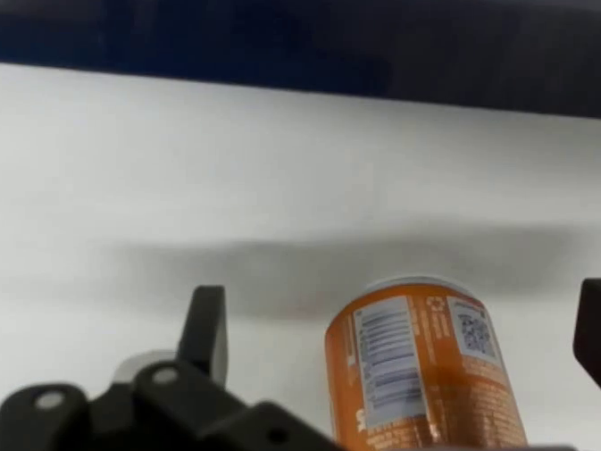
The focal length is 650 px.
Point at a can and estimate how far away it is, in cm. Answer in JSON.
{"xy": [423, 367], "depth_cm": 20.0}
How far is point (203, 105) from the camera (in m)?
0.164
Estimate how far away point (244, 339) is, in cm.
23.4
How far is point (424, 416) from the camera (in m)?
0.191
